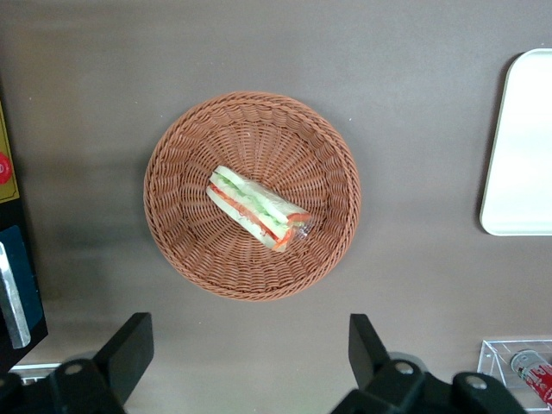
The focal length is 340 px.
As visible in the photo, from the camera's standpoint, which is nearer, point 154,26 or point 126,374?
point 126,374

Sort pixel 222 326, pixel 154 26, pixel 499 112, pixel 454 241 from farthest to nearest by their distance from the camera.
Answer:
1. pixel 222 326
2. pixel 454 241
3. pixel 499 112
4. pixel 154 26

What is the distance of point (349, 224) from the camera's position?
0.46 metres

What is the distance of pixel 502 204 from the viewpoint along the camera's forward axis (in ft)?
1.68

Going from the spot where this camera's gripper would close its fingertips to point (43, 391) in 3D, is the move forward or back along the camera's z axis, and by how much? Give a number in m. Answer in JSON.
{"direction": "back", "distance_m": 0.064}

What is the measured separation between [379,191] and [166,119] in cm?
33.1

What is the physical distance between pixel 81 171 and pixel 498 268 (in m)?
0.67

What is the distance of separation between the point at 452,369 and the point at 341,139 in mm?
484

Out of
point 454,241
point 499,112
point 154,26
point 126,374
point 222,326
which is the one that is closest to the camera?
point 126,374

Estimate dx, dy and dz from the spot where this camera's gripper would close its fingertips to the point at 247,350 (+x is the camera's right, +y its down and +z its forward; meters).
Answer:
(-0.043, 0.193, 0.426)

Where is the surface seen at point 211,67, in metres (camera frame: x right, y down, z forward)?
(-0.091, -0.196, 0.454)

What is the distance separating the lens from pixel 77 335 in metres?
0.58

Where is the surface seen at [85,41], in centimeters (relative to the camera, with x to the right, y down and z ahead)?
(-25.7, -22.6, 44.3)

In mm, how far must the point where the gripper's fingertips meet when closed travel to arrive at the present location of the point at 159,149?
329

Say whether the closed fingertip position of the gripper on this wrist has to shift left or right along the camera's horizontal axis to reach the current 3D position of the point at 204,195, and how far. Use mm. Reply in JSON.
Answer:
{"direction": "left", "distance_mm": 95}

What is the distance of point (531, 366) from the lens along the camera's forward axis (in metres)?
0.58

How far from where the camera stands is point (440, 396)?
98mm

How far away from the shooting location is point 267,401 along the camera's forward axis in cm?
62.4

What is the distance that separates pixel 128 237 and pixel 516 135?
60.2cm

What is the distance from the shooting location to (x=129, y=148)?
0.48 metres

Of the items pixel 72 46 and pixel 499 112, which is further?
pixel 499 112

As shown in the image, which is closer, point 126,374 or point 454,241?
point 126,374

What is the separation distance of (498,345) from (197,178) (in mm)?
594

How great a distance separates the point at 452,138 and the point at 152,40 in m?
0.44

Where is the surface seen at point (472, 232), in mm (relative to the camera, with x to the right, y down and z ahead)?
(308, 33, 528)

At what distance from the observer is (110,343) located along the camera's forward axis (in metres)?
0.12

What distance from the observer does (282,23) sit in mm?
439
